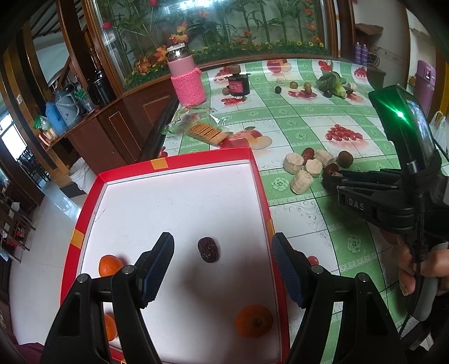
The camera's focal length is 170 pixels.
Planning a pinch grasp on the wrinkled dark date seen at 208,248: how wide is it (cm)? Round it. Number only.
2

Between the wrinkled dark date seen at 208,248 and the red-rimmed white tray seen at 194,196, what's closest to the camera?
wrinkled dark date

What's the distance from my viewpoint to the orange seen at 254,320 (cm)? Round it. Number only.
10

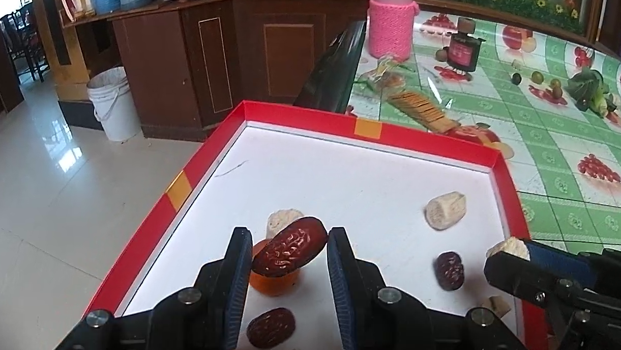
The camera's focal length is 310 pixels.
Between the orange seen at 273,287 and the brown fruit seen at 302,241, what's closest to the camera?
brown fruit

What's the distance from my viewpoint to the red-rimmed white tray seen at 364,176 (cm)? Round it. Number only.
26

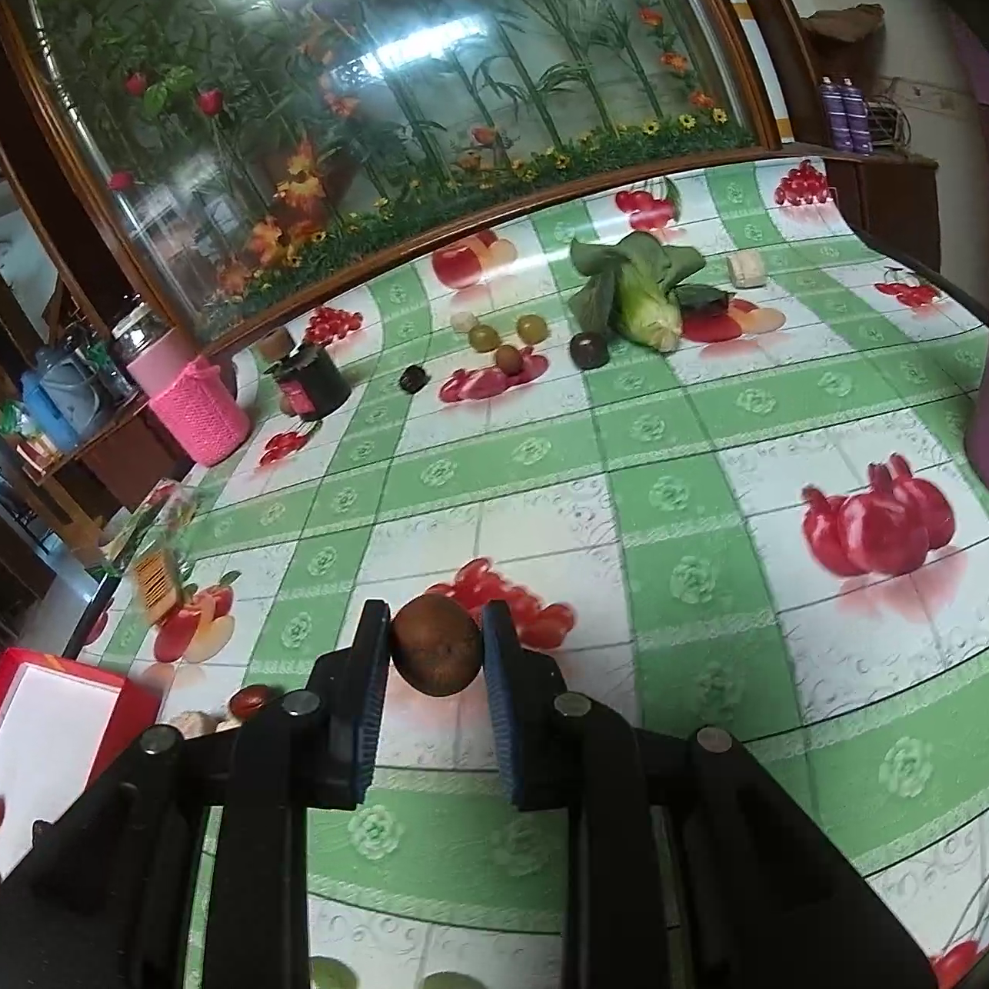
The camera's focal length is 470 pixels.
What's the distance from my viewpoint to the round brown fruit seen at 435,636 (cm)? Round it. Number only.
11

